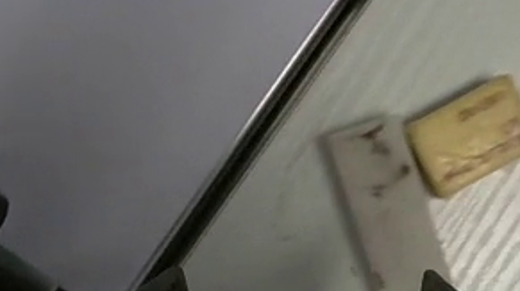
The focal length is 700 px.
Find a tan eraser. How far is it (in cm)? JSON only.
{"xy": [481, 131], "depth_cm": 18.9}
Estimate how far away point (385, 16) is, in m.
0.20
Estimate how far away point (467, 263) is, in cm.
20.3
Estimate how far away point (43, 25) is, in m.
0.19
